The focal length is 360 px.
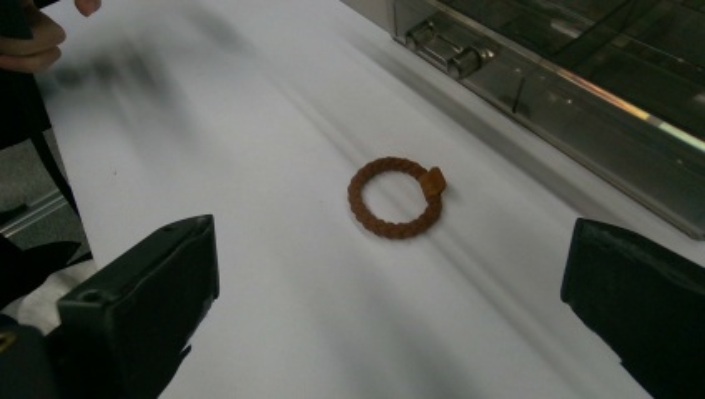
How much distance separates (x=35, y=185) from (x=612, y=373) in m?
1.58

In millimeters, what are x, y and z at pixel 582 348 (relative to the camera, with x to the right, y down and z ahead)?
(101, 65, 156)

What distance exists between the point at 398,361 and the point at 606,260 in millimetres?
113

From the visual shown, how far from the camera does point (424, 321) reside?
17.3 cm

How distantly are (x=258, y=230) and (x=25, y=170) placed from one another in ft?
4.95

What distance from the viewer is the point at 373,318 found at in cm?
17.7

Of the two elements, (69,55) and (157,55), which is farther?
(69,55)

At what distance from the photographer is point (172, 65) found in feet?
1.04

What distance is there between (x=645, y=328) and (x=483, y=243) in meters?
0.12

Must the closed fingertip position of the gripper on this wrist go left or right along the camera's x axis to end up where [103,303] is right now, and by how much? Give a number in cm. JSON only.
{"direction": "left", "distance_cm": 4.1}

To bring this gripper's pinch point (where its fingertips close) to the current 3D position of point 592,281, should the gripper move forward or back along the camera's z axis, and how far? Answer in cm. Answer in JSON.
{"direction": "back", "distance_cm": 3.1}

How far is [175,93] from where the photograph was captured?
0.29 meters

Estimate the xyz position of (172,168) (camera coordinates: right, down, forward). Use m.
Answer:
(-0.126, -0.021, 0.252)

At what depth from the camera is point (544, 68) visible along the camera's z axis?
117 millimetres

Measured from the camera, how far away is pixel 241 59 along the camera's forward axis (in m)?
0.31

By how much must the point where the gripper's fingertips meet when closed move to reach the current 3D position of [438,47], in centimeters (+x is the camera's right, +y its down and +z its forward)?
(2.6, -6.8, 3.3)

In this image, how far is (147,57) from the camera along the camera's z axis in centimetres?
33.0

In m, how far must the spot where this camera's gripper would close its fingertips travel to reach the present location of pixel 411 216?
0.09

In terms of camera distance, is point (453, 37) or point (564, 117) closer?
point (564, 117)

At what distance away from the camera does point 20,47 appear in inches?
10.39

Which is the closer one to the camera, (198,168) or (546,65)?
(546,65)

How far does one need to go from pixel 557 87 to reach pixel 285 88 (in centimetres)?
20.5

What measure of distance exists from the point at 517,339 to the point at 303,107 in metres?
0.20

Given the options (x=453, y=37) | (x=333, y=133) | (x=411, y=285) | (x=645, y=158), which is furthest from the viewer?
(x=333, y=133)

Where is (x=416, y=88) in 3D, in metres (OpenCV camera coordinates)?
(0.046, -0.078, 0.255)

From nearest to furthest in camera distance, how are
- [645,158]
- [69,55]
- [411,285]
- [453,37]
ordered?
[645,158] → [453,37] → [411,285] → [69,55]

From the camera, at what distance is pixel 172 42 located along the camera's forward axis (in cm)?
33.7
